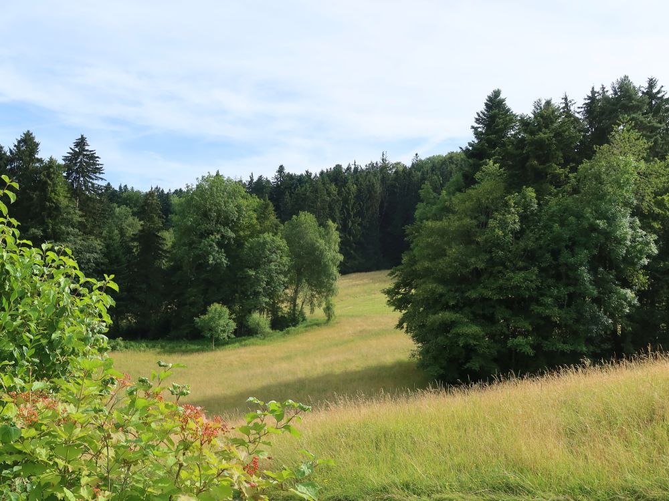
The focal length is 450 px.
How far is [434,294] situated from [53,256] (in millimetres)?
17414

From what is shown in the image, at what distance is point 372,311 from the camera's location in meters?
47.6

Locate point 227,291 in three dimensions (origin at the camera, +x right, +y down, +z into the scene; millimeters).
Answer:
(-10748, 4118, 44625)

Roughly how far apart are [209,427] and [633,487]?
4.17m

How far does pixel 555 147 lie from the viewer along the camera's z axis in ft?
72.1

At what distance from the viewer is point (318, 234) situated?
177 ft

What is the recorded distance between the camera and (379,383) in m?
22.0

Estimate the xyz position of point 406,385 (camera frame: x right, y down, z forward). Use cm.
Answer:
(343, 643, 2127)

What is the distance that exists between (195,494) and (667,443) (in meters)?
5.06

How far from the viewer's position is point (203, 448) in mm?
2639

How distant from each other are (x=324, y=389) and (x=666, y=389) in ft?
57.8

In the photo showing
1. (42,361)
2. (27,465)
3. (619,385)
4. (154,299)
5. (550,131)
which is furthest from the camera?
(154,299)

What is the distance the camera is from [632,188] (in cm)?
1811

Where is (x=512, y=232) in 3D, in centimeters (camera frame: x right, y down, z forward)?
(778, -80, 1945)

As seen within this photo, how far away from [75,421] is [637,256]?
19.6 metres

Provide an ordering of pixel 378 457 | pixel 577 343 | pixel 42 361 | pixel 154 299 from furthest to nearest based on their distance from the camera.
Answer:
pixel 154 299 > pixel 577 343 > pixel 378 457 > pixel 42 361

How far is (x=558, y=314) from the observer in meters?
17.4

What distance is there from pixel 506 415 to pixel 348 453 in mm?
2359

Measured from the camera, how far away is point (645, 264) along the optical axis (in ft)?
60.4

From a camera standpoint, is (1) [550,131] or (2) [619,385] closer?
(2) [619,385]

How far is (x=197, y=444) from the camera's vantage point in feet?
8.68

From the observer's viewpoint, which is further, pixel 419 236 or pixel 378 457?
pixel 419 236

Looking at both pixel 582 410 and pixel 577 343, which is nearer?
pixel 582 410
